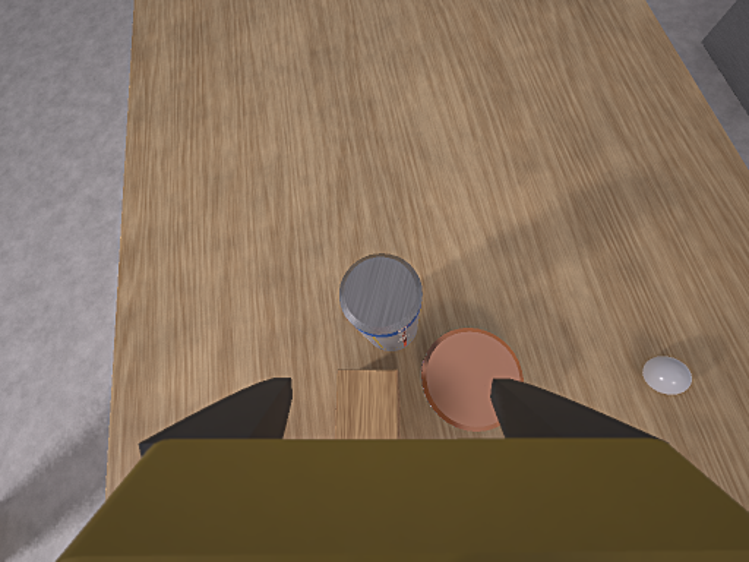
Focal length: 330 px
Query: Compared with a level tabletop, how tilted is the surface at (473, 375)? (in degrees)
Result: 0
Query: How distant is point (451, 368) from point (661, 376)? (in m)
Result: 0.17
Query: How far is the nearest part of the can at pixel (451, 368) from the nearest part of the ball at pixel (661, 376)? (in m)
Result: 0.11
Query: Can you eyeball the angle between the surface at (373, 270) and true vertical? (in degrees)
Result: 90
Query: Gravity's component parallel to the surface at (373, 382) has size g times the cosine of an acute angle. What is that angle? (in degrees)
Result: 90
